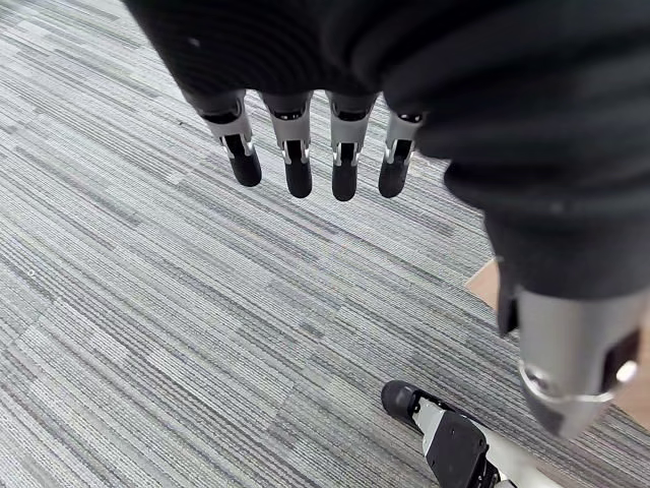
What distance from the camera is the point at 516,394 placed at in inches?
20.65

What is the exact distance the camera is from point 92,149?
2.472ft

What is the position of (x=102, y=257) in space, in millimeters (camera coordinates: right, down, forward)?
(-467, 7, 621)

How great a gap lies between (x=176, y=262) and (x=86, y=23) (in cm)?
99.4

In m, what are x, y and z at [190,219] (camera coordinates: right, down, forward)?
(-0.314, -0.076, 0.672)

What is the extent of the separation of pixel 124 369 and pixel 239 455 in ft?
0.800

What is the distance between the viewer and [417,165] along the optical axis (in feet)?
2.523

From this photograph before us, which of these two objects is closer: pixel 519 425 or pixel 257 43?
pixel 257 43

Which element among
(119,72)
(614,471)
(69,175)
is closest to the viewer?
(614,471)

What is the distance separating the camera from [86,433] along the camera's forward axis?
0.476 meters

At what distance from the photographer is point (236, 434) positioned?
1.596 feet

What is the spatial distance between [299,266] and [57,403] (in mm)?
451

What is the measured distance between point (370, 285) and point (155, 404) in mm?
419

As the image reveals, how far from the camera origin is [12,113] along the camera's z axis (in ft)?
2.625

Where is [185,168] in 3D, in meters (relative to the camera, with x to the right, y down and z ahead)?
(-0.357, -0.206, 0.740)

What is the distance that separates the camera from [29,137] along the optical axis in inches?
30.09

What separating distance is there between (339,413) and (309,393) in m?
0.058

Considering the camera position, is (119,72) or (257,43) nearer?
(257,43)

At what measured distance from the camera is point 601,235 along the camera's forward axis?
2.12 inches

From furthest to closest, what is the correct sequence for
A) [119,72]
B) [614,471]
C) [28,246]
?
[119,72] > [28,246] > [614,471]

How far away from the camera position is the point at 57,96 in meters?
0.836

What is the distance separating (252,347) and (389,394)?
0.248m

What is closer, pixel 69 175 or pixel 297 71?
pixel 297 71
